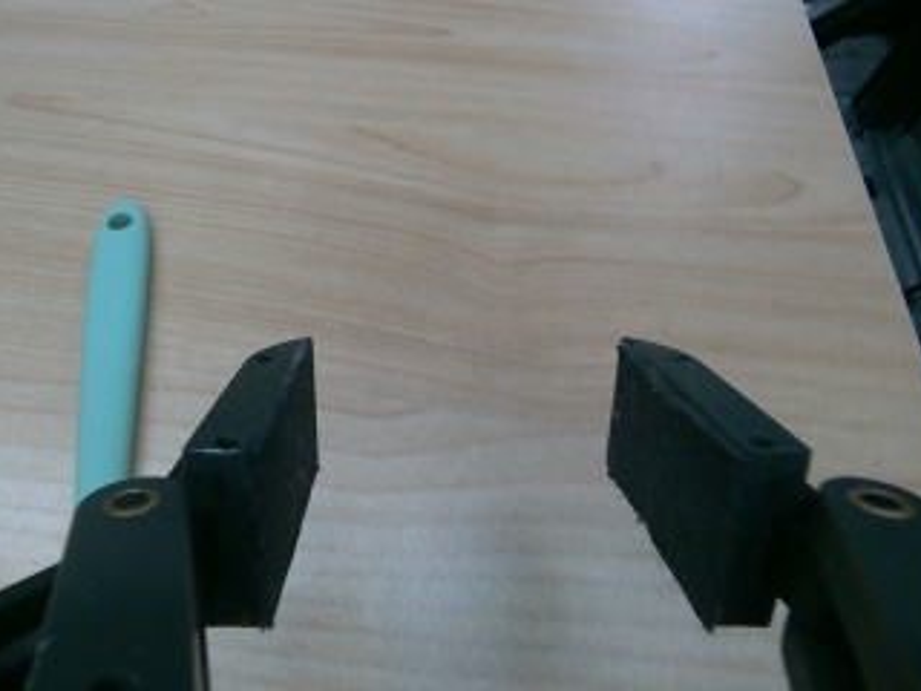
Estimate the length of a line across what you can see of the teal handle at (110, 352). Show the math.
True size ≈ 1.5 cm
Opposite edges: (81, 350), (141, 355)
Size in the image = sqrt((141 - 81)^2 + (355 - 350)^2) = 60 px
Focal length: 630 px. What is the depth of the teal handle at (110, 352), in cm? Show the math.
Distance = focal length * true size / size in the image = 630 * 1.5 / 60 = 15.8 cm
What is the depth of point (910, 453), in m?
0.16
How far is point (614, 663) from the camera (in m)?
0.13
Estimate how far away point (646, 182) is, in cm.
19.8
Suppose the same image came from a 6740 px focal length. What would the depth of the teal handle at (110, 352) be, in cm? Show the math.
Distance = focal length * true size / size in the image = 6740 * 1.5 / 60 = 168.5 cm
